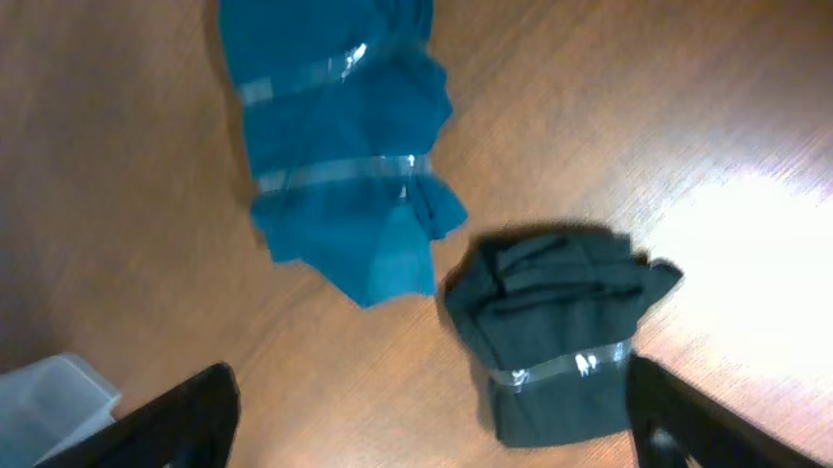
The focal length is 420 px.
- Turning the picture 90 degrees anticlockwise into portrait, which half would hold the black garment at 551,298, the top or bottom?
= top
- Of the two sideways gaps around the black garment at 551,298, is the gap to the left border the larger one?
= yes
